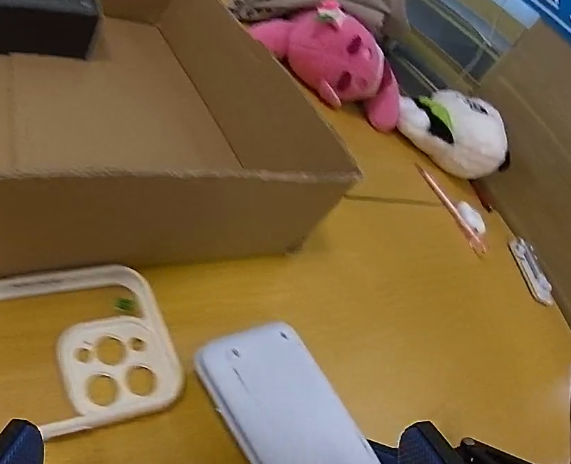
1. Find the distance between pixel 341,164 and the camera.
~26.0 cm
2. What's the distance from my viewpoint to pixel 192,129?
~32.9 cm
3. Distance from pixel 456,414 to pixel 2,106?
~39.6 cm
